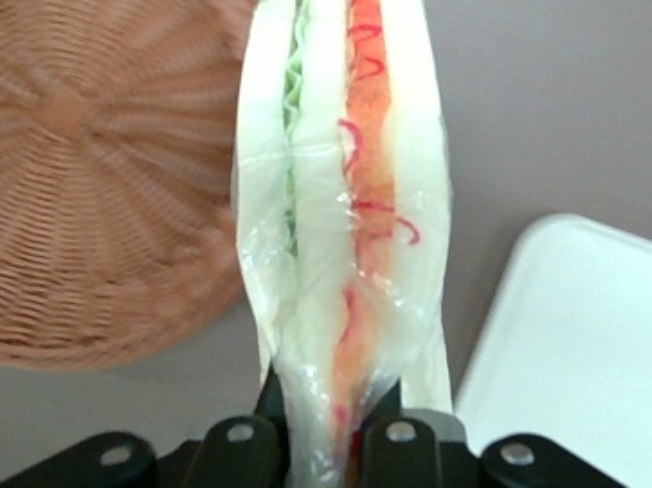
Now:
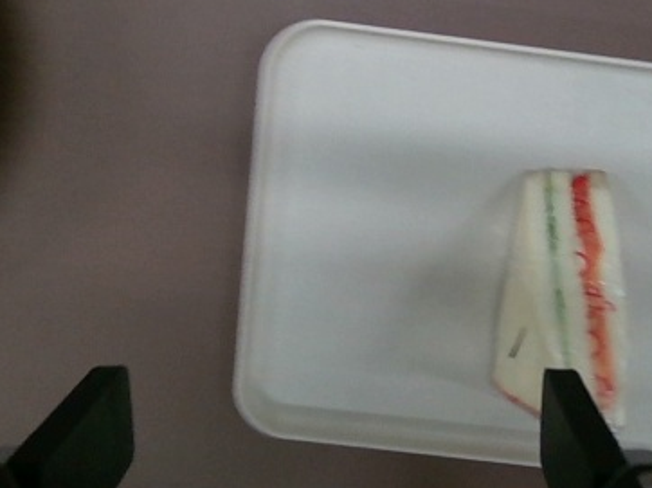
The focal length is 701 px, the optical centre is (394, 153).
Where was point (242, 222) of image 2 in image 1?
[454, 373]
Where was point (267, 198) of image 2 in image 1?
[484, 358]
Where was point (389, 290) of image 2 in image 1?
hidden
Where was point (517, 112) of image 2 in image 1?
out of view
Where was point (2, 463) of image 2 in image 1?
on the gripper
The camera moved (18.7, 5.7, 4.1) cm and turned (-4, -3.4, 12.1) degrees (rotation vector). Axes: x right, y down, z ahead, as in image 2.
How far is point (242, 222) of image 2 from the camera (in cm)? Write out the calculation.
Match in image 1: (454, 373)
Lens distortion: small
Without the rotation = (454, 373) rotated by (4, 3.4, -12.1) degrees = (534, 301)
Shift in x = 534 - 242 = 292 px
Pixels from centre = 534 - 394 = 140 px
Depth = (focal length · move right - pixels from centre · move ahead) / shift = (701 · 18.7 - 140 · 4.1) / 292 = (13108.7 - 574) / 292 = 12534.7 / 292 = 42.9 cm
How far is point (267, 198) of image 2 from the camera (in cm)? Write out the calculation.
Match in image 1: (484, 358)
Lens distortion: small
Without the rotation = (484, 358) rotated by (4, 3.4, -12.1) degrees = (560, 281)
Shift in x = 560 - 267 = 293 px
Pixels from centre = 560 - 394 = 166 px
Depth = (focal length · move right - pixels from centre · move ahead) / shift = (701 · 18.7 - 166 · 4.1) / 293 = (13108.7 - 680.6) / 293 = 12428.1 / 293 = 42.4 cm
